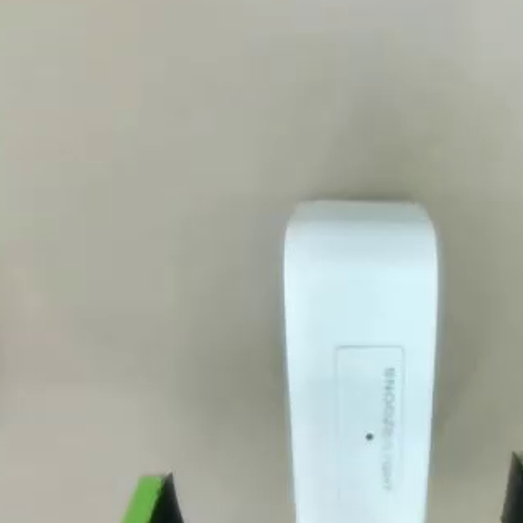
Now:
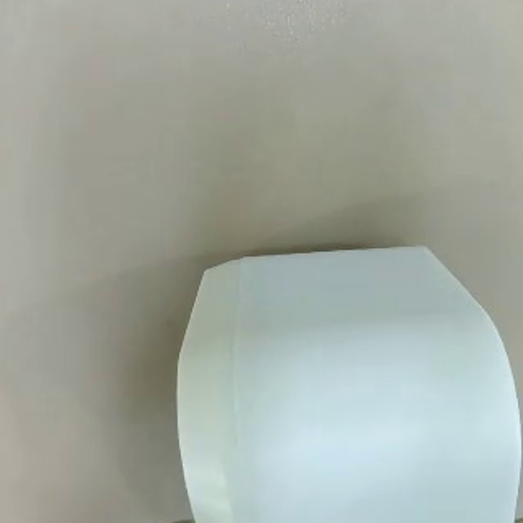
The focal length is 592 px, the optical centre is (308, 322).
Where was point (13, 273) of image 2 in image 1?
[208, 181]
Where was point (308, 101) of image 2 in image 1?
[397, 131]
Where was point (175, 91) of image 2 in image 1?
[327, 108]
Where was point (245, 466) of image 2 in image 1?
[315, 270]
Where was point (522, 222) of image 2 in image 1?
[508, 232]
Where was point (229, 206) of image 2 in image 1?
[340, 177]
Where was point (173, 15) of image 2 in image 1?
[335, 67]
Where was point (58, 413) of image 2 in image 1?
[205, 271]
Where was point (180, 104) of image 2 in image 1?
[327, 115]
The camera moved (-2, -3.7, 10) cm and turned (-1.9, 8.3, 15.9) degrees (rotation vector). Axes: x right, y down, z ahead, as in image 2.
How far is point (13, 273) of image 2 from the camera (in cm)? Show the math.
Same point in image 1: (208, 181)
Lens distortion: too large to triangulate
Depth by eye ≈ 13.3 cm
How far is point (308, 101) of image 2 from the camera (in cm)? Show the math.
Same point in image 1: (397, 131)
Lens distortion: too large to triangulate
Depth by eye ≈ 12.8 cm
